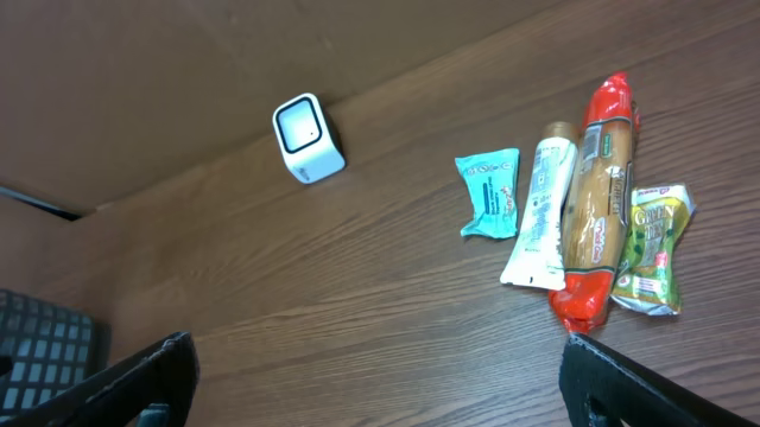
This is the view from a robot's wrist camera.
Robot, how far are your fingertips from the green packet @ x=645, y=290? Say it as you would aloud. Answer: Thirty-seven centimetres
Side offset from my fingertips to the white tube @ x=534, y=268? Say it as you would aloud. Answer: Right seventeen centimetres
fingertips to the white tube, forward component along the gripper's pointing direction only? Say it as you would aloud. Answer: Twenty-nine centimetres
